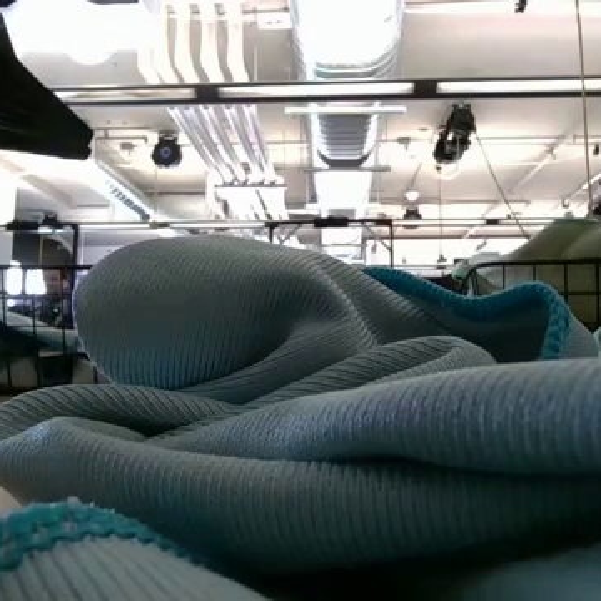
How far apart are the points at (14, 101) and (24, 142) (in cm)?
5.4
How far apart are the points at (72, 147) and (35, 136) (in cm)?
2.4
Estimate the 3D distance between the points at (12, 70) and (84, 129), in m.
0.05
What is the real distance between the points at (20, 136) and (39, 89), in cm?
5.7
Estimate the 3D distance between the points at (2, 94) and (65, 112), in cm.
3.4
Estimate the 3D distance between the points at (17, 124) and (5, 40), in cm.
4.5
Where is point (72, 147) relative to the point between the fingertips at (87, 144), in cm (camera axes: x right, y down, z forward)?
-1.6, -0.1, 1.2
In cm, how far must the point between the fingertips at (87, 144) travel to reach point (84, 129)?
2.4
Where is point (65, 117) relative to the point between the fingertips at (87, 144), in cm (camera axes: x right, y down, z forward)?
-0.1, -0.8, -3.0
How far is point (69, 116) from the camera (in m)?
0.34
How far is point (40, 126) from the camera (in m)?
0.33
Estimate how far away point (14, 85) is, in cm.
32.1
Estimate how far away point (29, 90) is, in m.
0.32
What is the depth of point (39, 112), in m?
0.33
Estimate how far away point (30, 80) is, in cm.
32.2
